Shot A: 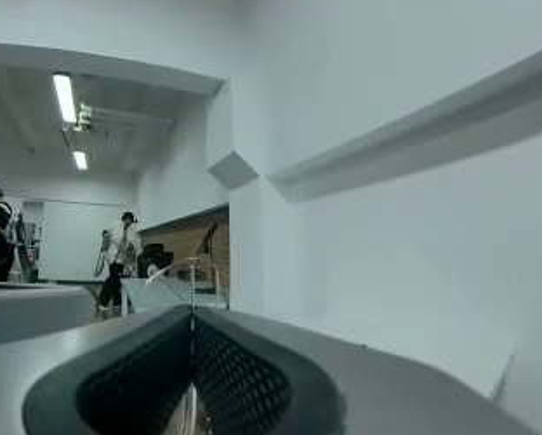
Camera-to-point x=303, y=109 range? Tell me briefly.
1.20m.
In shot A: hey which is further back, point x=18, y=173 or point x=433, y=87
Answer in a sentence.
Point x=18, y=173 lies farther out.
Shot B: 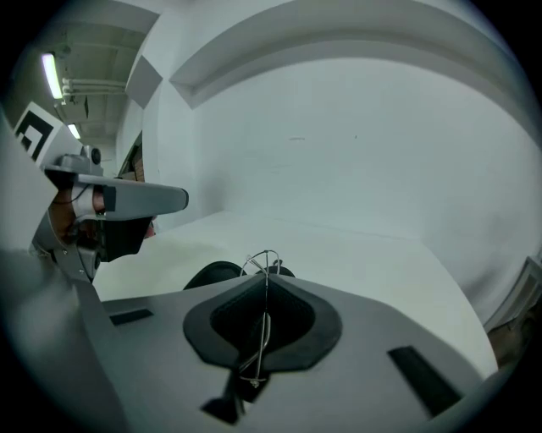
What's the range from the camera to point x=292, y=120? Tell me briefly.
Approximately 0.35m.
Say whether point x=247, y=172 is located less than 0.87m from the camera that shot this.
yes
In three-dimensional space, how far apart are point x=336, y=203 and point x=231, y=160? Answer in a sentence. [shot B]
It comes to 0.44m.
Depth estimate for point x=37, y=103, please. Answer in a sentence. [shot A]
Point x=37, y=103 sits about 2.62m away.
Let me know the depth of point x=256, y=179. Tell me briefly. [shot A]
Maybe 1.50m.
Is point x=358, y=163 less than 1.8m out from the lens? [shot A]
yes
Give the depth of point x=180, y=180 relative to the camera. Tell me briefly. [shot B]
Roughly 0.59m from the viewpoint.
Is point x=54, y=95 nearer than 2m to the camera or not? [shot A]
no
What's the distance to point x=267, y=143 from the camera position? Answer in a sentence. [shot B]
Its depth is about 0.42m.
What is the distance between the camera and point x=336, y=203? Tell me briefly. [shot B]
Depth: 0.37m.
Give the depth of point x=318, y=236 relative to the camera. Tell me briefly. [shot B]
Looks like 0.36m.
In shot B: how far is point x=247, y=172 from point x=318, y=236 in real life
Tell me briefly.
About 0.35m, straight-line.
